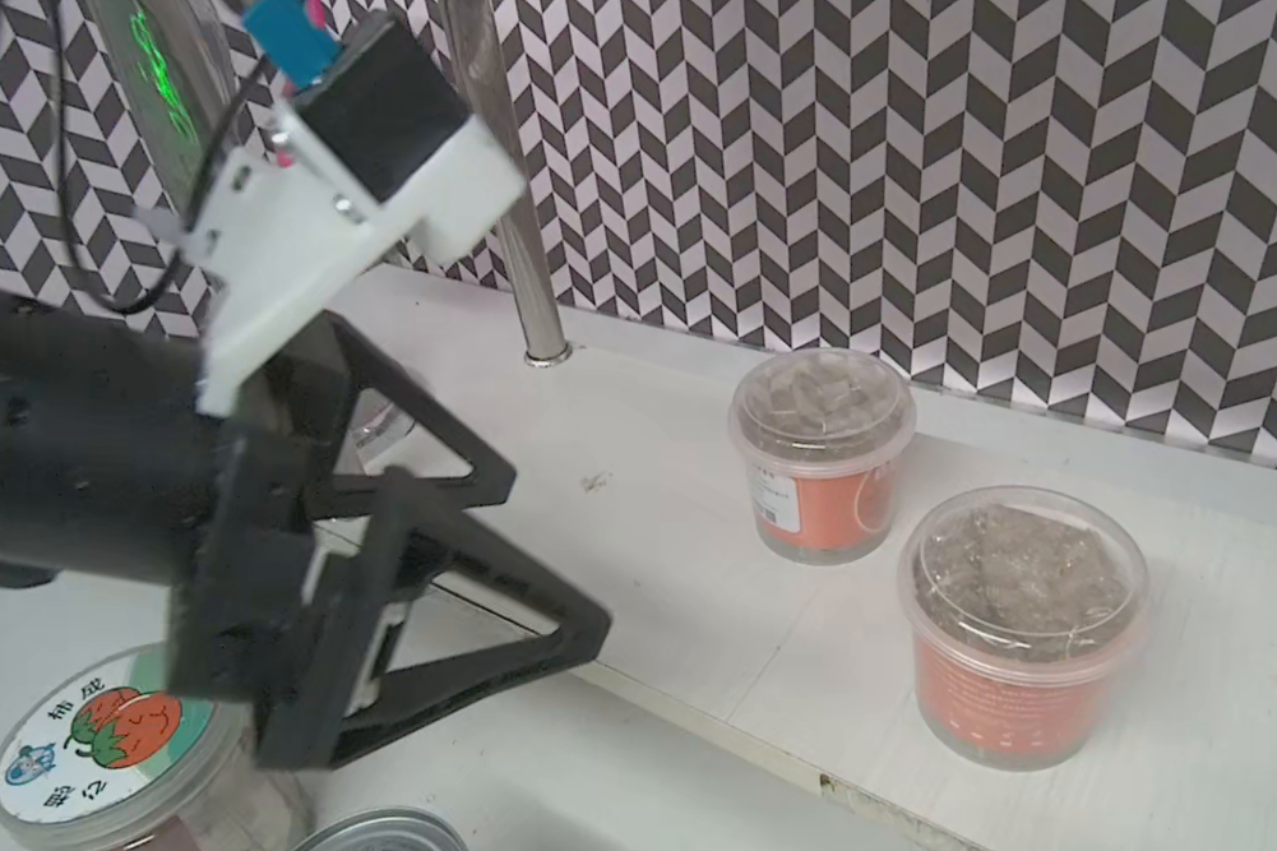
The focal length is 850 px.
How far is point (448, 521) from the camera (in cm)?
20.5
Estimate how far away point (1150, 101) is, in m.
0.44
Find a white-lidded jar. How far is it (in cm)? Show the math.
Position in the image: (827, 403)
Edges: (822, 350), (822, 563)
Size in the image = 563 - 350 = 213 px
True size ≈ 9.7 cm
Distance from the camera = focal length * true size / size in the image = 850 * 9.7 / 213 = 38.7 cm
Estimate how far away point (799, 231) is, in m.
0.58
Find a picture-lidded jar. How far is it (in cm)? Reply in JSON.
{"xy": [129, 792], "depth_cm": 28.8}
